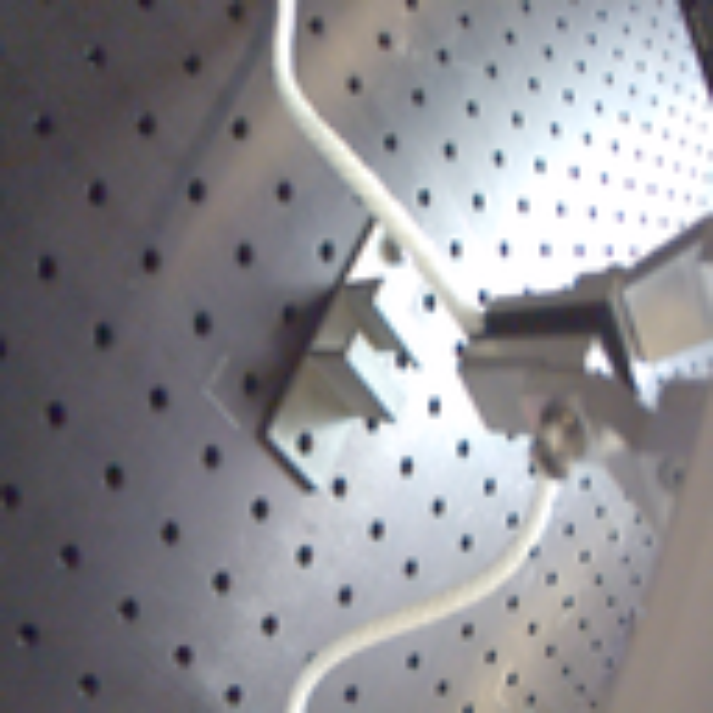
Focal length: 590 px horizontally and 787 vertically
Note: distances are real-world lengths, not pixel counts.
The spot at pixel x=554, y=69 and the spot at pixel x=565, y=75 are 1.2 cm apart.
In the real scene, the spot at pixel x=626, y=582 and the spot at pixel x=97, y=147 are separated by 38.2 cm, point to point.
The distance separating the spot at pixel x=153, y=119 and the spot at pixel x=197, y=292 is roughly 4.7 cm.
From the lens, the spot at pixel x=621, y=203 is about 36.0 cm away.
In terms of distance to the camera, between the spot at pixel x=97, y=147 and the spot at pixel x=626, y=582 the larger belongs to the spot at pixel x=626, y=582.
